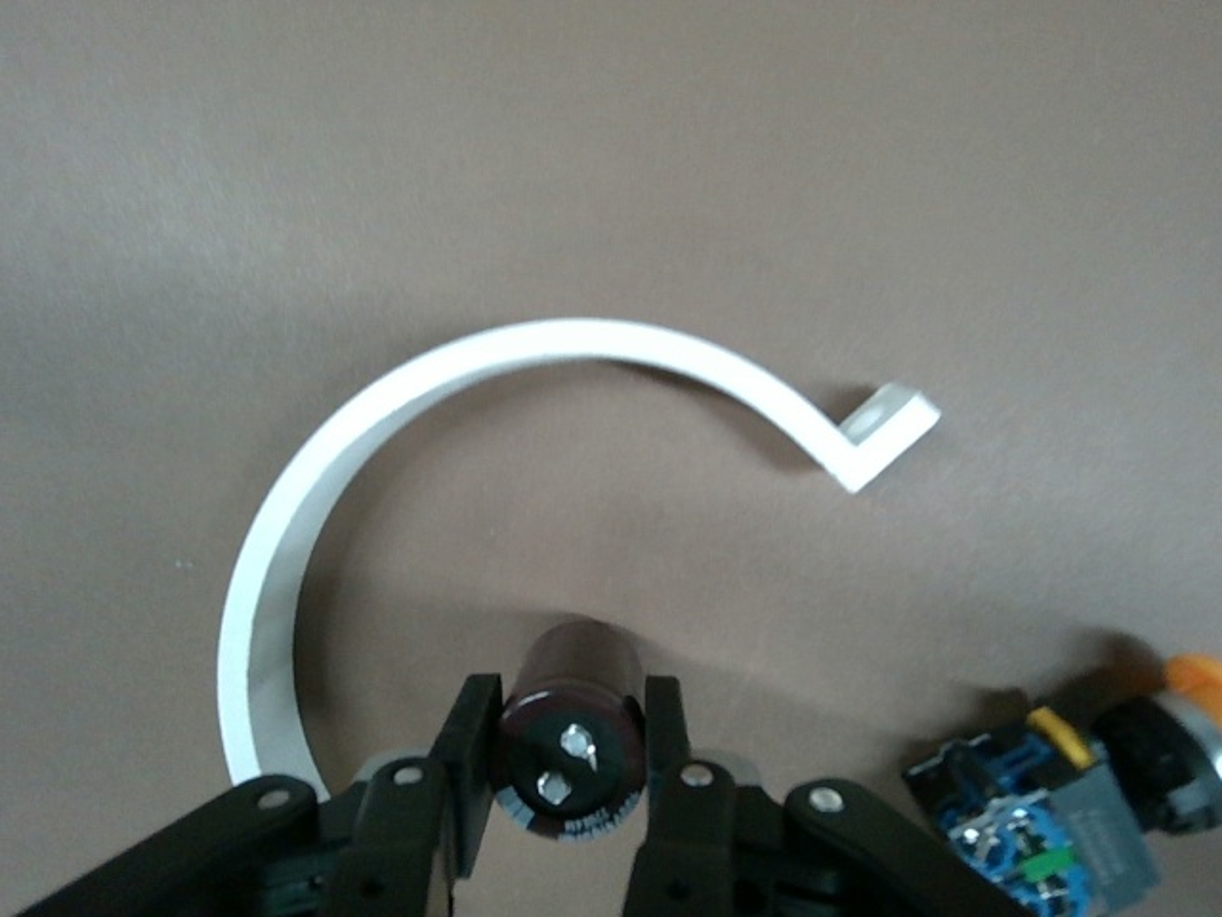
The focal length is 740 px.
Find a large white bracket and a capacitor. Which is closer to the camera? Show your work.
Large white bracket: pixel (256, 692), depth ≈ 16.1 cm
Capacitor: pixel (569, 736), depth ≈ 13.0 cm
Depths: 13.0 < 16.1
Closer to the camera: capacitor
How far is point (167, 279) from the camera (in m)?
0.176
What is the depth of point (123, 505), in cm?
17.9
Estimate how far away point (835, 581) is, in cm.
18.2
